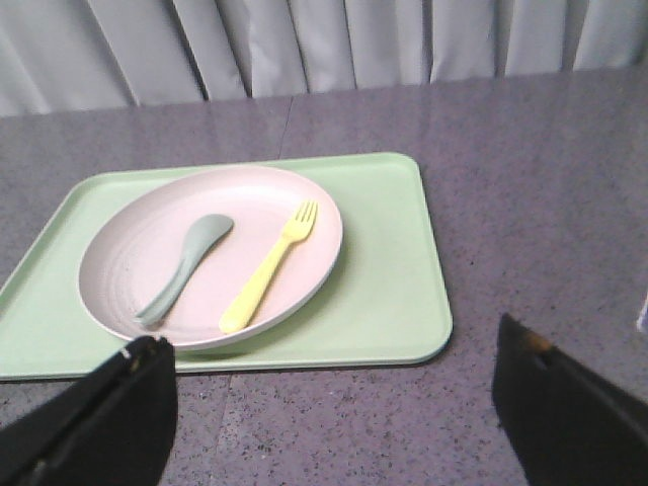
depth from camera for the spot at pixel x=27, y=376
Answer:
About 14.6 inches
depth from camera for the spot at pixel x=264, y=400
Answer:
About 13.6 inches
depth from camera for the spot at pixel x=544, y=130
Answer:
About 22.2 inches
depth from camera for the spot at pixel x=615, y=304
Answer:
About 14.6 inches
depth from camera for the spot at pixel x=175, y=164
Answer:
About 23.7 inches
depth from camera for the spot at pixel x=294, y=367
Answer:
About 13.9 inches
If you stretched a string from the spot at pixel x=294, y=367 straight to the spot at pixel x=175, y=164, how long would it be?
Answer:
About 13.4 inches
